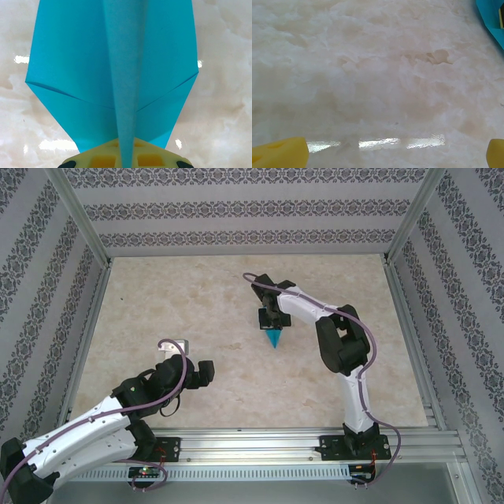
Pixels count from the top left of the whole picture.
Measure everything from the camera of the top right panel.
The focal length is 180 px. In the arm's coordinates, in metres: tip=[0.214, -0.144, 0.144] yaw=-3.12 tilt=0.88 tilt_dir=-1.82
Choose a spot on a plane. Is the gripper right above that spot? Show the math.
Plane: at (495, 1)
Going straight down, the gripper lands at: (362, 150)
Error right in the image ≈ 0.210 m
Error up in the image ≈ 0.246 m
Image right, in the arm's axes = (cos(yaw), sin(yaw)) = (cos(-3.12), sin(-3.12)) = (-1.000, -0.022)
Image up, in the arm's axes = (-sin(yaw), cos(yaw)) = (0.022, -1.000)
Move = error right × image right + error up × image up = 0.210 × (-1.000, -0.022) + 0.246 × (0.022, -1.000) = (-0.205, -0.251) m
Goal = tip + move = (0.214, -0.144) + (-0.205, -0.251) = (0.009, -0.395) m
Distance to move = √((-0.205)² + (-0.251)²) = 0.324 m
Lined up (within 0.02 m)? 0.324 ≥ 0.02, so no
